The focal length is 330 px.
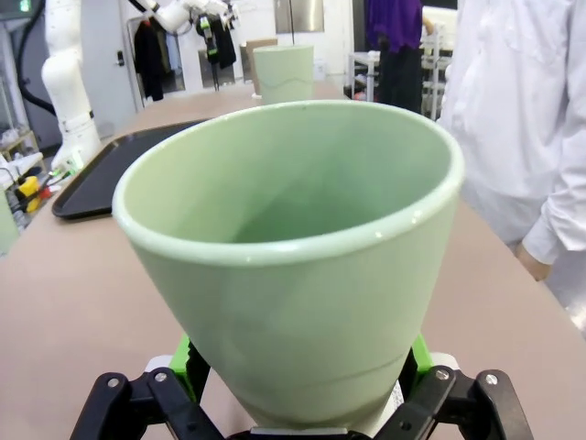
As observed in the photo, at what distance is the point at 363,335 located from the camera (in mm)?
67

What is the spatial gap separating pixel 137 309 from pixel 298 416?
0.207 metres

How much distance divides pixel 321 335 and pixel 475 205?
1.900ft

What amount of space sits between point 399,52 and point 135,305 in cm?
228.3

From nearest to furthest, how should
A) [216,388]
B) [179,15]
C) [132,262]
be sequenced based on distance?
[216,388] → [132,262] → [179,15]

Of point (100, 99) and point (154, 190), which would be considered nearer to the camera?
point (154, 190)

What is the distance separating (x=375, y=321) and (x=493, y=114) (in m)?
0.552

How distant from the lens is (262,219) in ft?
0.435

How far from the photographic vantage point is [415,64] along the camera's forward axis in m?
2.035

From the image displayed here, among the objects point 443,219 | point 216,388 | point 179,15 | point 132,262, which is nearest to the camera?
point 443,219

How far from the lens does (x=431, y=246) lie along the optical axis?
6.2 cm

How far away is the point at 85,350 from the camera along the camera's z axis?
0.212 m

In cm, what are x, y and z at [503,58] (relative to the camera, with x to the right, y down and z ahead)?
(34.1, -28.1, 42.5)

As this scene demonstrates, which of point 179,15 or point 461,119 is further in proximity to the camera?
point 179,15

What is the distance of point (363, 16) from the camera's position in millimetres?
3747

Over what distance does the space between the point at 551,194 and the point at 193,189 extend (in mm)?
552

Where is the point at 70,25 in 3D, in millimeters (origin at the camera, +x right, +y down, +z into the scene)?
(-616, -551, 628)

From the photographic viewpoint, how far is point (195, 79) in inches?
142.87

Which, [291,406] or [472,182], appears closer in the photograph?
[291,406]

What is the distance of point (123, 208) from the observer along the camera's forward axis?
0.221ft

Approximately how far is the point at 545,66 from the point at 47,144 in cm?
531.2

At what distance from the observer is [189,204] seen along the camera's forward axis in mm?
108

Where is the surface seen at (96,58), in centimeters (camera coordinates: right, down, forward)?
(-248.4, -209.8, 319.9)
